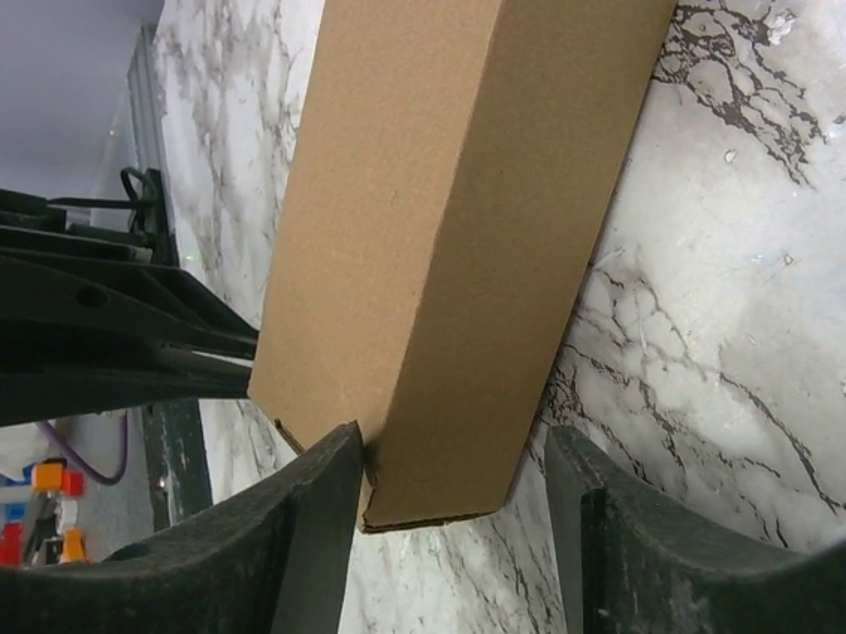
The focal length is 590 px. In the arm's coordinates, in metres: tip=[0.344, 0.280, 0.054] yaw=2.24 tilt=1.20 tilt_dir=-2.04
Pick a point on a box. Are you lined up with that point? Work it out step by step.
Box: at (467, 130)
Spot straight below the gripper: (553, 434)
Error right in the picture ≈ 0.024 m, ignoring height (the point only appears left of the landing spot because of the viewpoint)
Error up in the picture ≈ 0.066 m
Picture right, in the arm's axes = (cos(yaw), sin(yaw)) = (cos(2.24), sin(2.24)) = (-0.620, 0.784)
Picture up, in the arm's axes = (-sin(yaw), cos(yaw)) = (-0.784, -0.620)
Move = error right * picture right + error up * picture up = 0.024 * (-0.620, 0.784) + 0.066 * (-0.784, -0.620) = (-0.067, -0.022) m
New position = tip + move = (0.344, 0.280) + (-0.067, -0.022) = (0.277, 0.258) m
Distance to move = sqrt((-0.067)^2 + (-0.022)^2) = 0.071 m
Lined up (within 0.02 m)? 0.071 >= 0.02, so no
